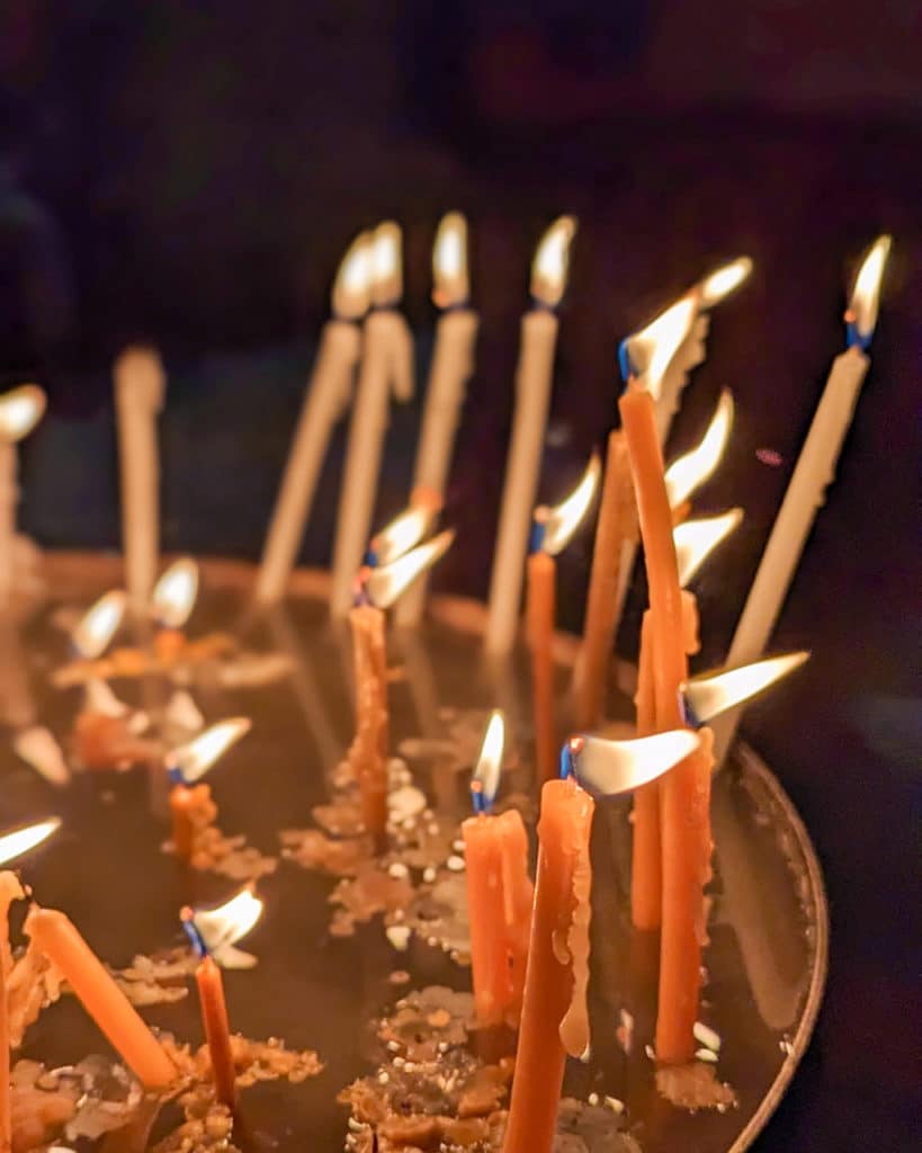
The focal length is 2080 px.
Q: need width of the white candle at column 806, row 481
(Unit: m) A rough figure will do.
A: 0.01 meters
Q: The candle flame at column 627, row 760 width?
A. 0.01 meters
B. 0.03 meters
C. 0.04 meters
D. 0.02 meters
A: A.
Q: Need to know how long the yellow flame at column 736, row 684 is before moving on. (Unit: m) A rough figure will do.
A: 0.03 meters
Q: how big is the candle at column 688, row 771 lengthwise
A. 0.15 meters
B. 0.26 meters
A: A.
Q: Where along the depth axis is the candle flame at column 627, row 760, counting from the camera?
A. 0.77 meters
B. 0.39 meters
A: B.
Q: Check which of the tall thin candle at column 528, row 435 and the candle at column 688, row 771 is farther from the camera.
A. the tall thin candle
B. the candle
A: A.
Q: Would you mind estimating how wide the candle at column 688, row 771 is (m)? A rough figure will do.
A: 0.01 meters
